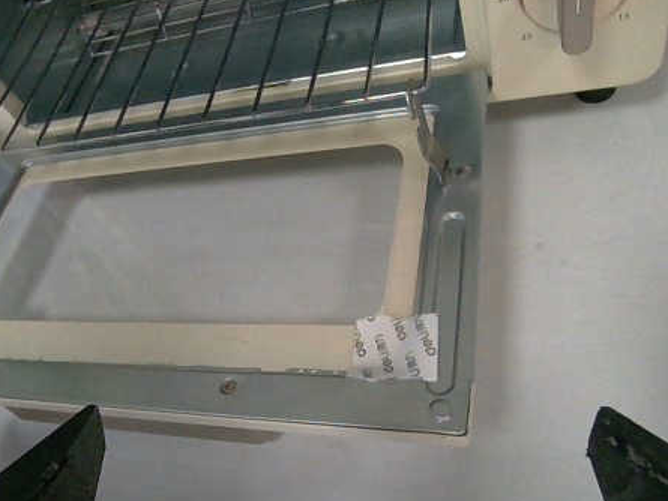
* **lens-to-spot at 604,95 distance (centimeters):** 28.7
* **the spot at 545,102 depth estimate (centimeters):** 30.2
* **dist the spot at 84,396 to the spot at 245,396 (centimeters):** 7.0
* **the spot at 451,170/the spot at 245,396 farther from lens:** spot at 451,170
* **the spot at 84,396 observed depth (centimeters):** 22.4
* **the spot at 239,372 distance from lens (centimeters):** 21.0
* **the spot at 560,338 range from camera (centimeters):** 23.1
